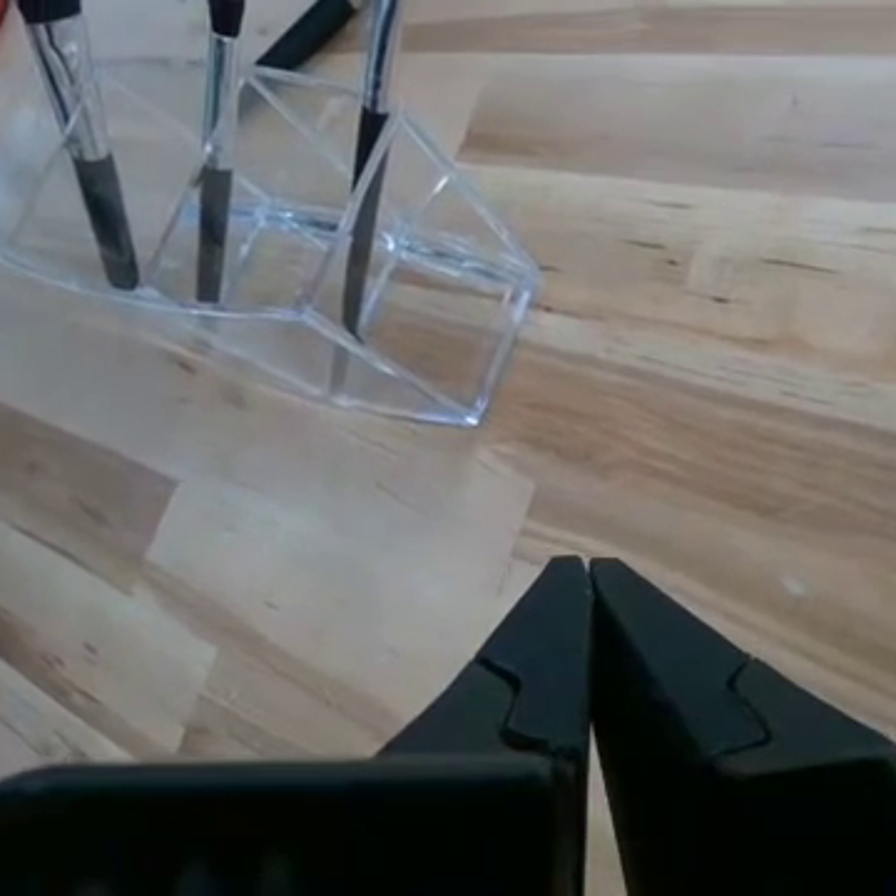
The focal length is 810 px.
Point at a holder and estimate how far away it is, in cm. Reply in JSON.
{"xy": [409, 362], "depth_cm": 25.9}
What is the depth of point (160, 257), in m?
0.332
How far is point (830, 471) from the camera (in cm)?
19.3
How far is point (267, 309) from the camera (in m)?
0.293
